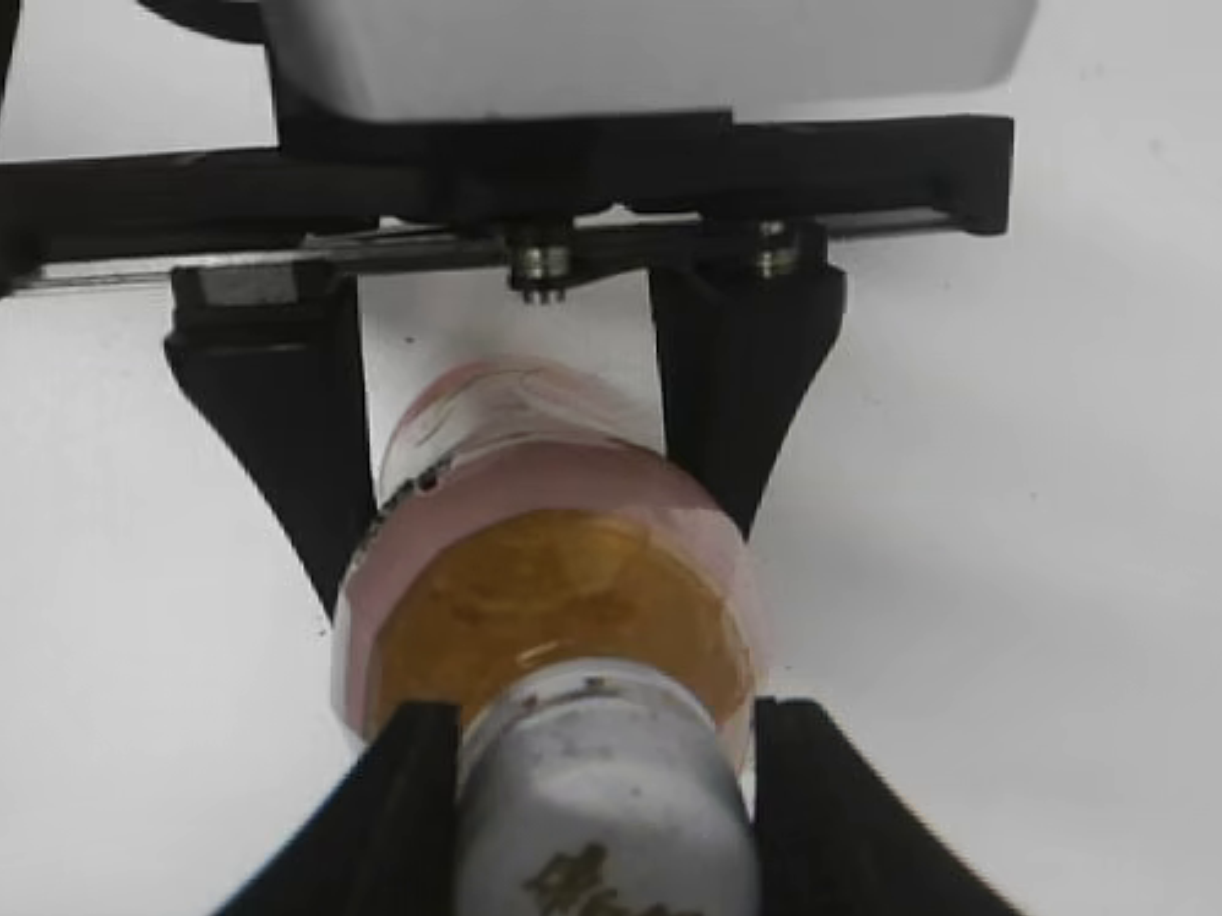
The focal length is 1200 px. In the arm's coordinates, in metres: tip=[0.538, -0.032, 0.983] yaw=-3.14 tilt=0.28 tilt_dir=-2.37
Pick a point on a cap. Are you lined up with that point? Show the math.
Cap: pixel (611, 885)
Spot straight below the gripper: (611, 794)
Offset right in the picture ≈ -0.004 m
Offset up in the picture ≈ 0.000 m
Picture right, in the arm's axes = (cos(yaw), sin(yaw)) = (cos(-3.14), sin(-3.14)) = (-1.000, -0.002)
Picture up, in the arm's axes = (-sin(yaw), cos(yaw)) = (0.002, -1.000)
Move = offset right × picture right + offset up × picture up = -0.004 × (-1.000, -0.002) + 0.000 × (0.002, -1.000) = (0.004, 0.000) m
Goal = tip + move = (0.538, -0.032) + (0.004, 0.000) = (0.542, -0.032) m
Distance to move = √(0.004² + 0.000²) = 0.004 m
Lined up (within 0.02 m)? 0.004 < 0.02, so yes
